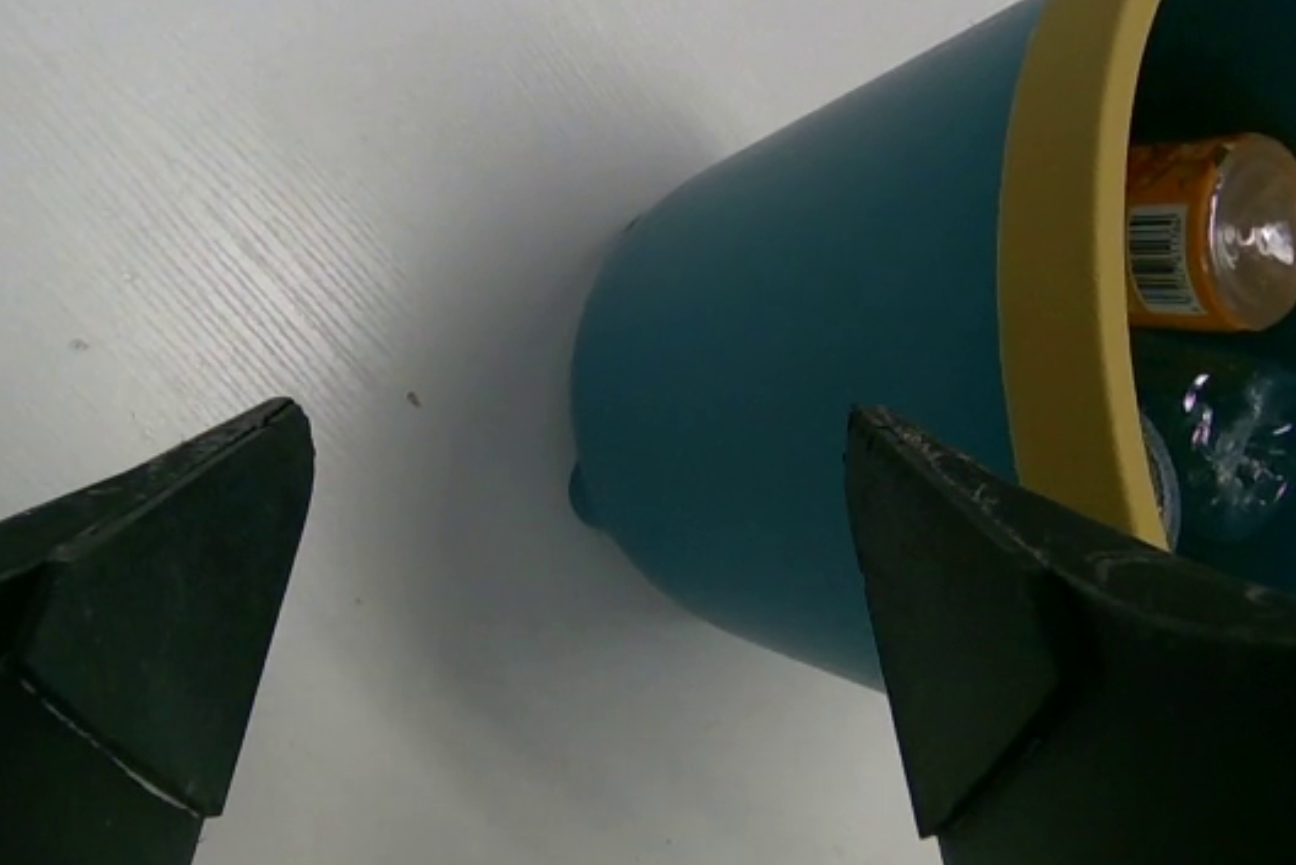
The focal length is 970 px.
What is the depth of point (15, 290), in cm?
32.2
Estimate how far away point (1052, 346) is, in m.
0.167
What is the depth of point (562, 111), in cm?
43.2
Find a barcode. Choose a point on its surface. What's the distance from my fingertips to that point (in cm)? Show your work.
Where the fingertips would meet: pixel (574, 424), depth ≈ 14.9 cm
Barcode: pixel (1157, 226), depth ≈ 30.9 cm
Forward = object depth − fingertip depth = 30.9 − 14.9 = 16.0 cm
Right of the fingertips ≈ 18.3 cm
Down from the fingertips ≈ -4.6 cm
Distance = √(forward² + right² + down²) = √(16.0² + 18.3² + (-4.6)²) = 24.7 cm
